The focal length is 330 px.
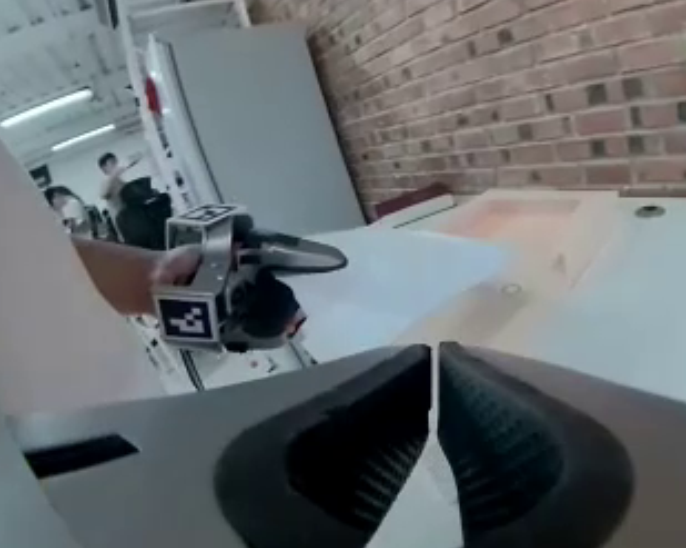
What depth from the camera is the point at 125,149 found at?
451.5 centimetres

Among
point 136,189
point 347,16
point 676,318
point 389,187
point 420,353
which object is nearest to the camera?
point 420,353

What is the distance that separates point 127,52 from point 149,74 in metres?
0.405

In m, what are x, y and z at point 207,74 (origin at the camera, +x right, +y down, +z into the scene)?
(-0.542, -0.700, 1.105)

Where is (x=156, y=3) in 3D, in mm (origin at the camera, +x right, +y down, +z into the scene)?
(-1161, -1404, 1455)

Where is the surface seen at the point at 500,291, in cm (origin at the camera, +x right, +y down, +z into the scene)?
(26.8, 4.1, 55.1)

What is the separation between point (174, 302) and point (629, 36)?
876 millimetres

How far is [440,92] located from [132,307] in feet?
3.149

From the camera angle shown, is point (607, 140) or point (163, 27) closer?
point (607, 140)

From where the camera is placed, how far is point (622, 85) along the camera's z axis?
0.469 meters

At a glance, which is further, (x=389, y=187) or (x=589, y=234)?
(x=389, y=187)

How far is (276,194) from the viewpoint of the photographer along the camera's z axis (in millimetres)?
1348

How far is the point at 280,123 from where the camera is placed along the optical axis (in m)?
1.285

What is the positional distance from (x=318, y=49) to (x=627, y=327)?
1543 mm

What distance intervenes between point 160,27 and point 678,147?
2.402 m

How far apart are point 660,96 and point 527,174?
41.5cm

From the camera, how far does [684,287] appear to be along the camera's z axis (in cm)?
34.3

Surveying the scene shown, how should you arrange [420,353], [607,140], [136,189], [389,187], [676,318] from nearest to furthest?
[420,353] → [676,318] → [607,140] → [389,187] → [136,189]

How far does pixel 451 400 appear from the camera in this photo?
0.341ft

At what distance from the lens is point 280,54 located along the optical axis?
3.963 ft

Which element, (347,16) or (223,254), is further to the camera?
(347,16)

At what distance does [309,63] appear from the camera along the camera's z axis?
1.276m

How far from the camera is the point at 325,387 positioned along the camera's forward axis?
0.089m
